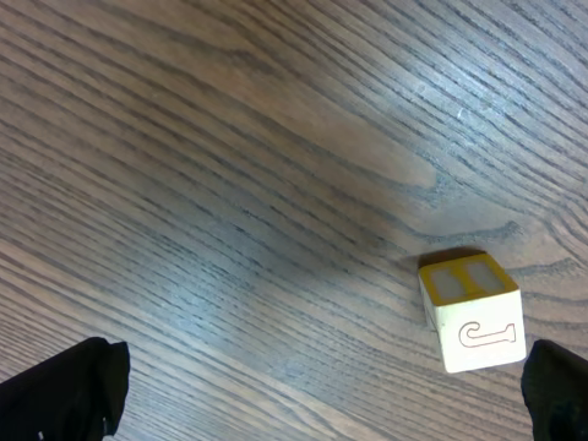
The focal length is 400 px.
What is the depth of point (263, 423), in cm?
20.2
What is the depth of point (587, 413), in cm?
6.8
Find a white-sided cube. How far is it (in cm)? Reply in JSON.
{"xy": [471, 292], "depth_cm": 14.2}
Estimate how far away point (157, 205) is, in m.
0.16
